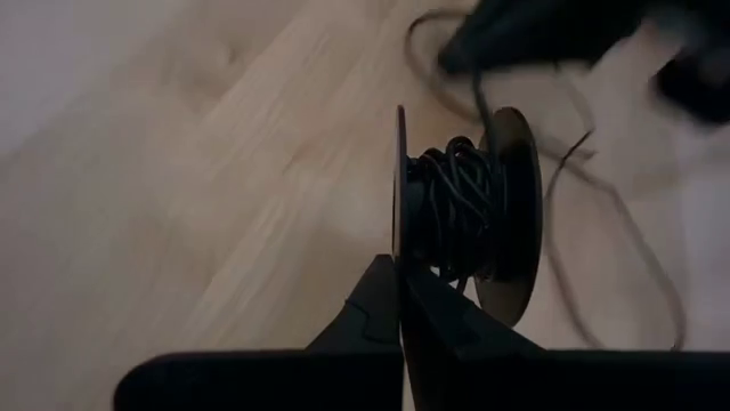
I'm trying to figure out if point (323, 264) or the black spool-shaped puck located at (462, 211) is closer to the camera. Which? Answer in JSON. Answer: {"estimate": "black spool-shaped puck located at (462, 211)"}
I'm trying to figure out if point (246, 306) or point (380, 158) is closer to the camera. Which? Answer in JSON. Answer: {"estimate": "point (246, 306)"}
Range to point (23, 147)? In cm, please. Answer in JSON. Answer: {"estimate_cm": 13.8}
